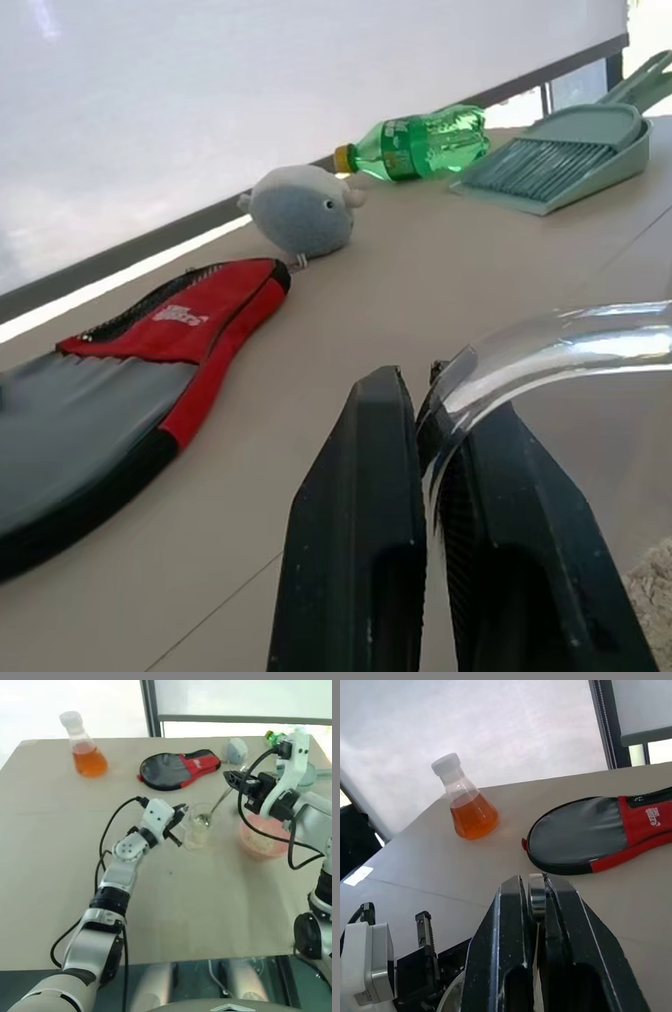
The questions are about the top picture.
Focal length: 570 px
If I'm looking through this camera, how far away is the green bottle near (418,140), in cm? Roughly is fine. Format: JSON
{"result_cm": 55}
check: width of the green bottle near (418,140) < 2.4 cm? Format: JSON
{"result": false}
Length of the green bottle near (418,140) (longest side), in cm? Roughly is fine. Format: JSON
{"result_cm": 14}
